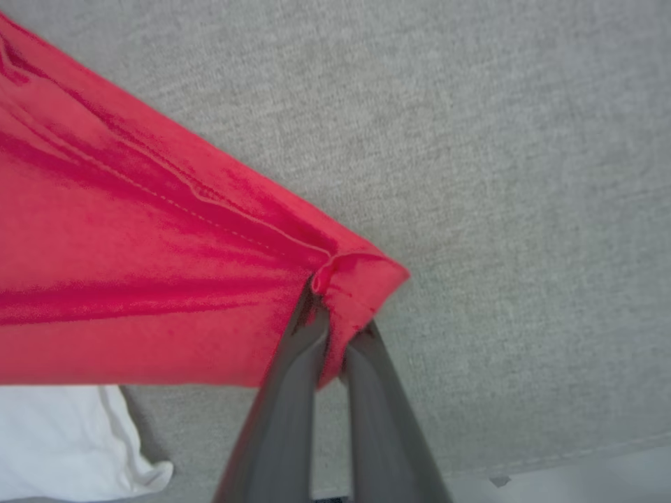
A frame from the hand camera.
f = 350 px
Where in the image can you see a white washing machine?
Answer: I can't spot any white washing machine.
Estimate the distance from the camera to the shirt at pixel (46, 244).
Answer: 4.9 inches
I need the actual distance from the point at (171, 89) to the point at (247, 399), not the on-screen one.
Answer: 4.6 inches
